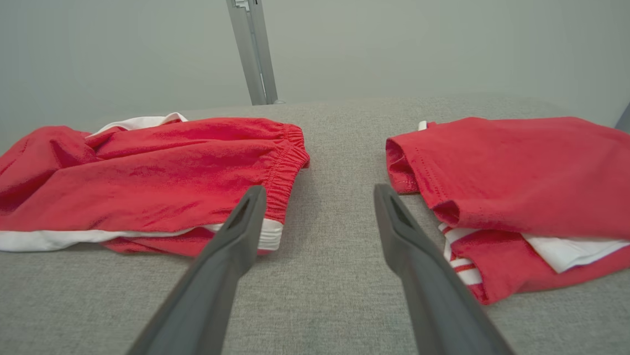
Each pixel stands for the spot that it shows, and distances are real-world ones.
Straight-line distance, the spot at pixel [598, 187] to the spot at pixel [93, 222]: 14.4 inches.
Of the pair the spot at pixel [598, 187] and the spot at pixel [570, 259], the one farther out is the spot at pixel [598, 187].
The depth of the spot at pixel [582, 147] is 8.5 inches.
